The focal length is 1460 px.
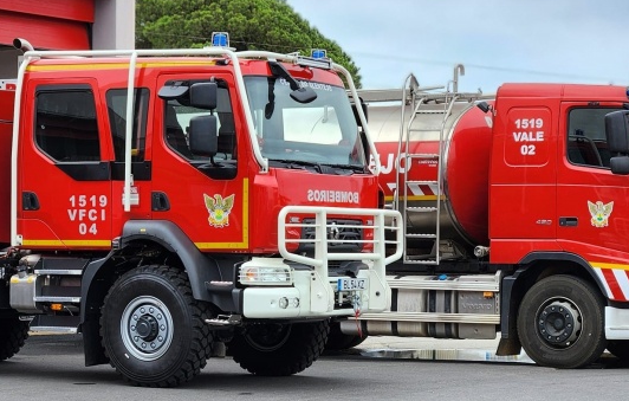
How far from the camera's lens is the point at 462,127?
668 inches

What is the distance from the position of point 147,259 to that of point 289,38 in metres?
45.6

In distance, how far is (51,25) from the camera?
22346mm

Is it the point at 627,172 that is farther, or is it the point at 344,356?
the point at 344,356

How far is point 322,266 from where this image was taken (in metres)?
12.9

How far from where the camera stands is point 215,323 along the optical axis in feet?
42.2

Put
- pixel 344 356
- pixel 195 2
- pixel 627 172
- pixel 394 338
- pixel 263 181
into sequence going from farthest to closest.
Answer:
pixel 195 2 → pixel 394 338 → pixel 344 356 → pixel 627 172 → pixel 263 181

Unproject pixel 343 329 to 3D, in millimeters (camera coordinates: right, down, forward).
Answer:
(345, 1534, 17434)

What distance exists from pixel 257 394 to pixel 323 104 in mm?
2819

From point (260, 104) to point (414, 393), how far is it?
9.53ft

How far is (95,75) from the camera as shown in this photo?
13696 millimetres

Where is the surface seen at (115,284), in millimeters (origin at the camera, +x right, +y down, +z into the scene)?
(-1808, 762, 13259)

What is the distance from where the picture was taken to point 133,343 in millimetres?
13123

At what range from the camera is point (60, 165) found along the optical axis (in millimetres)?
13645

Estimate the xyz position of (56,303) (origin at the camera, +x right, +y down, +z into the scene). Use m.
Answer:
(-2.43, 0.97, 13.72)

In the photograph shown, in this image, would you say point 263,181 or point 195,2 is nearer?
point 263,181

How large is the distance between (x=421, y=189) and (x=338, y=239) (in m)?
3.87

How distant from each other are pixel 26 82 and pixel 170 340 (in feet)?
9.76

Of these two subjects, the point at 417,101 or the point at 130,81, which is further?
the point at 417,101

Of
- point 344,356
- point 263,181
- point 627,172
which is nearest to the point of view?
point 263,181

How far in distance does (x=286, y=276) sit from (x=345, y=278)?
695mm

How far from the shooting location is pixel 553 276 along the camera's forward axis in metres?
16.0

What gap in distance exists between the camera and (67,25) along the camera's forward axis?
22615 mm
